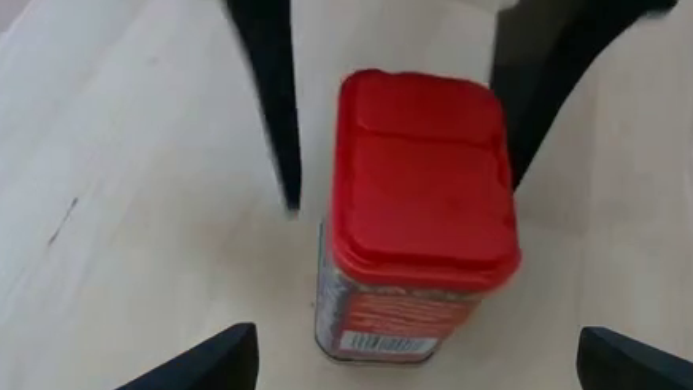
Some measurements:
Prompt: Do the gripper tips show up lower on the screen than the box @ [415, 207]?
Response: Yes.

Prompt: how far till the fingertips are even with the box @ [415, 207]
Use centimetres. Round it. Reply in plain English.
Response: Moving straight along its axis, the tool tip reaches the level of the box @ [415, 207] after 3 cm.

